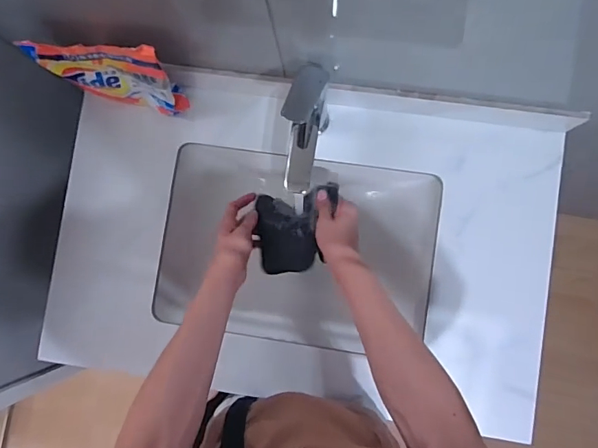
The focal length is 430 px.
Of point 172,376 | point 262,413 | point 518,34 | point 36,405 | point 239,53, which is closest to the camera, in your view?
point 172,376

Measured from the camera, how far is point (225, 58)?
0.63m

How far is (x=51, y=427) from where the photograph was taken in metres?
1.55

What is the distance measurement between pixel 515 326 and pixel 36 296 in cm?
81.0

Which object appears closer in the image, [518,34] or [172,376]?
[172,376]

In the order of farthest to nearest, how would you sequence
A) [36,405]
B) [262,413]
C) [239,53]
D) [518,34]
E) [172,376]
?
[36,405]
[518,34]
[239,53]
[262,413]
[172,376]

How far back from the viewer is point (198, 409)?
0.48m

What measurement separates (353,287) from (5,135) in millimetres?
585

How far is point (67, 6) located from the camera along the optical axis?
1.817 feet

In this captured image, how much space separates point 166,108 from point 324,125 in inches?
9.92

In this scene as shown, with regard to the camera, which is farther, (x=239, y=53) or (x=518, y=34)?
(x=518, y=34)

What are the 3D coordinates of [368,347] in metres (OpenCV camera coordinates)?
(0.087, 0.154, 0.532)

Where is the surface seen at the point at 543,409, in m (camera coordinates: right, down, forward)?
(1.261, 0.959, 2.197)

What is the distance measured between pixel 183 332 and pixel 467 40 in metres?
0.64

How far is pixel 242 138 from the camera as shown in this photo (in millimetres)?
705

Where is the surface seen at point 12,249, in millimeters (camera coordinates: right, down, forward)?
(-477, 42, 707)

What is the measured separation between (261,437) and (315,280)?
11.96 inches

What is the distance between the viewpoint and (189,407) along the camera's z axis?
465 millimetres

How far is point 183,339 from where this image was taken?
1.661 ft

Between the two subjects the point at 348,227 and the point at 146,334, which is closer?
the point at 348,227

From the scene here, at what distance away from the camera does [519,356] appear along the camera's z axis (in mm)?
661

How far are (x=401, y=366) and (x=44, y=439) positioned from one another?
5.287 ft

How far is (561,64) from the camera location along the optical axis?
2.166 ft
